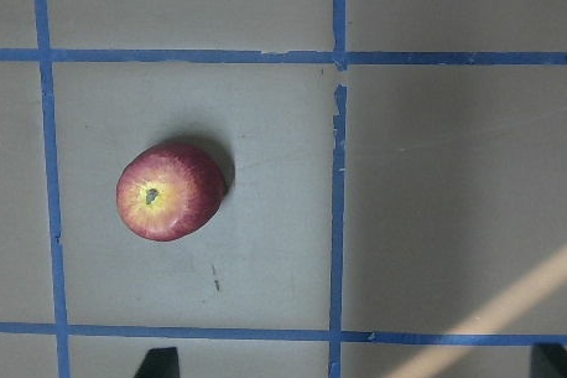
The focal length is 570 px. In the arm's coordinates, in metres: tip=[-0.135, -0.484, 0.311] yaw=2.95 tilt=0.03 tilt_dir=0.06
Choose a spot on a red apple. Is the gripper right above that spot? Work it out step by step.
Red apple: at (168, 192)
Going straight down, the gripper lands at: (334, 174)
Gap right in the image: about -0.122 m
Gap up in the image: about -0.001 m
Image right, in the arm's axes = (cos(yaw), sin(yaw)) = (cos(2.95), sin(2.95)) = (-0.982, 0.190)
Image up, in the arm's axes = (-sin(yaw), cos(yaw)) = (-0.190, -0.982)
Move = gap right * image right + gap up * image up = -0.122 * (-0.982, 0.190) + (-0.001) * (-0.190, -0.982) = (0.120, -0.022) m
Target = tip + move = (-0.135, -0.484) + (0.120, -0.022) = (-0.015, -0.506) m
Length of the move = sqrt(0.120^2 + (-0.022)^2) = 0.122 m
Lined up (within 0.02 m)? 0.122 >= 0.02, so no
